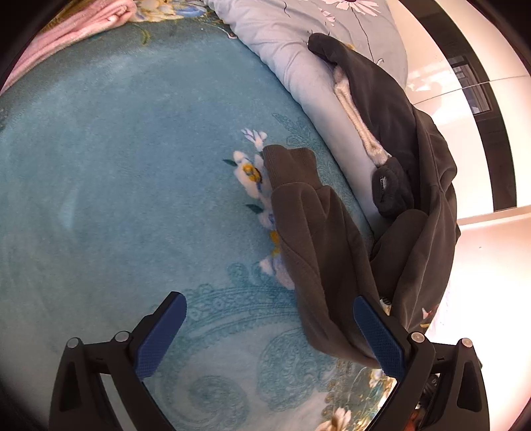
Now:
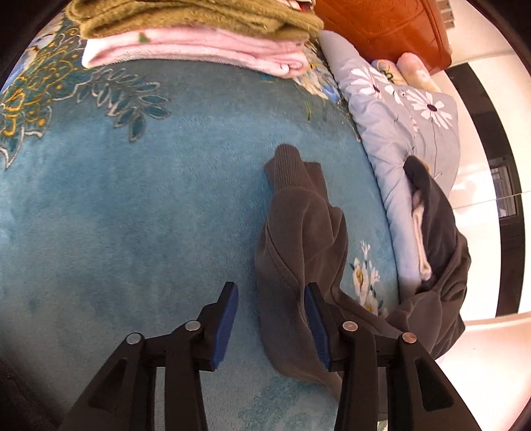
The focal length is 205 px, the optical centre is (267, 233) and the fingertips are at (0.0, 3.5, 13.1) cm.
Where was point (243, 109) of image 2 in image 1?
[62, 76]
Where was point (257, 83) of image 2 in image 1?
[83, 47]
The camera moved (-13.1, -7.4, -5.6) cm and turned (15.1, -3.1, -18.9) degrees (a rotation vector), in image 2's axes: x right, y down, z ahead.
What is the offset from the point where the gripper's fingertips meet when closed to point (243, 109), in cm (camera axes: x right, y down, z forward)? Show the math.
In image 1: (62, 76)
Lens distortion: too large to triangulate
Depth by eye ~ 19.4 cm
Right of the camera ~ -2.7 cm
Down from the camera ~ -13.7 cm
From the fingertips = (right, down, depth) - fingertips = (-2.7, -13.7, 19.4) - (0.0, 3.5, 13.1) = (-2.7, -17.2, 6.3) cm
If I closed now, would that point be between the fingertips? no
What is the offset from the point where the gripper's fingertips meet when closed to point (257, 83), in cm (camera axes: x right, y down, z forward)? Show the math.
In image 1: (83, 47)
Lens distortion: too large to triangulate
Depth by eye ~ 21.6 cm
Right of the camera ~ -1.4 cm
Down from the camera ~ -19.8 cm
From the fingertips = (right, down, depth) - fingertips = (-1.4, -19.8, 21.6) - (0.0, 3.5, 13.1) = (-1.4, -23.3, 8.5) cm
If I closed now, would that point be between the fingertips? no
